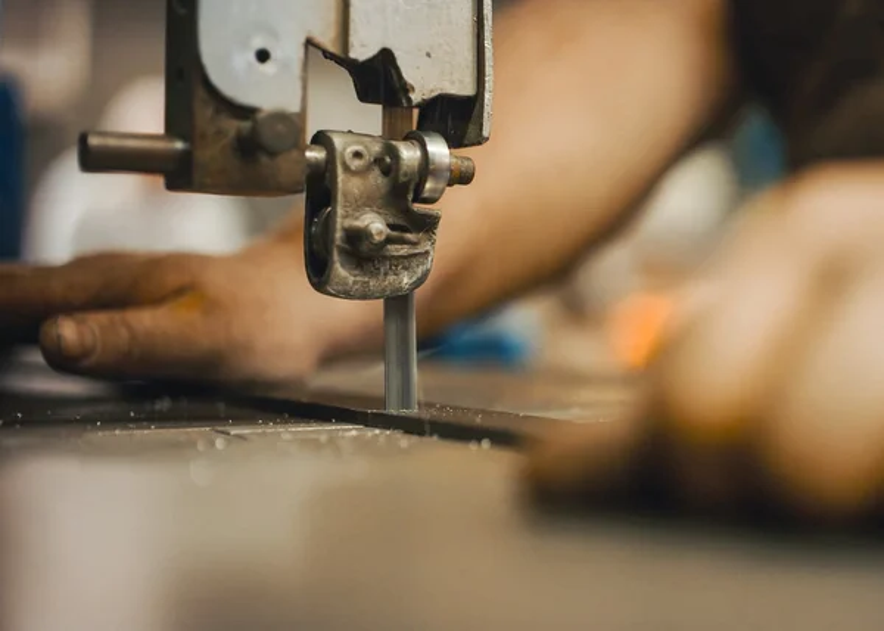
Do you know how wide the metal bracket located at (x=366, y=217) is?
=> 2.1 in
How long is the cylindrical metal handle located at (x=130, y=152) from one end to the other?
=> 1.6 in
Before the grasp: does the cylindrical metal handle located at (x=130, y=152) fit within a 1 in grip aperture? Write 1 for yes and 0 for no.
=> 1
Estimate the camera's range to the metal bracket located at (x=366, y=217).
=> 29.6 in
